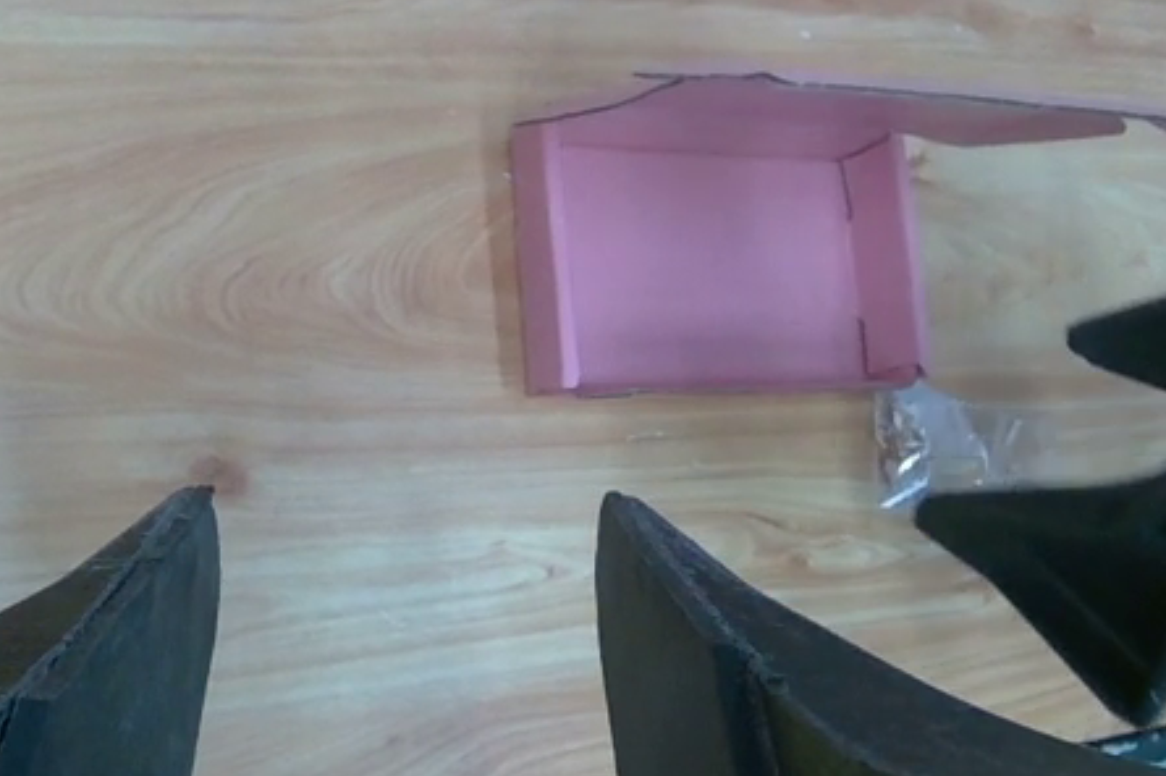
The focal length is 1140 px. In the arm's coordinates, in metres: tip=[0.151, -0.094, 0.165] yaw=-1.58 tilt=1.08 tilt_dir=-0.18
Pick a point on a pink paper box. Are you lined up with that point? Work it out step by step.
Pink paper box: at (708, 187)
Going straight down, the gripper lands at: (216, 541)
Gap right in the image ~ 0.153 m
Gap up in the image ~ 0.115 m
Image right, in the arm's axes = (cos(yaw), sin(yaw)) = (cos(-1.58), sin(-1.58)) = (-0.009, -1.000)
Image up, in the arm's axes = (-sin(yaw), cos(yaw)) = (1.000, -0.009)
Move = gap right * image right + gap up * image up = 0.153 * (-0.009, -1.000) + 0.115 * (1.000, -0.009) = (0.114, -0.154) m
Target = tip + move = (0.151, -0.094) + (0.114, -0.154) = (0.265, -0.248) m
Length of the move = sqrt(0.114**2 + (-0.154)**2) = 0.192 m
Lined up (within 0.02 m)? 0.192 >= 0.02, so no
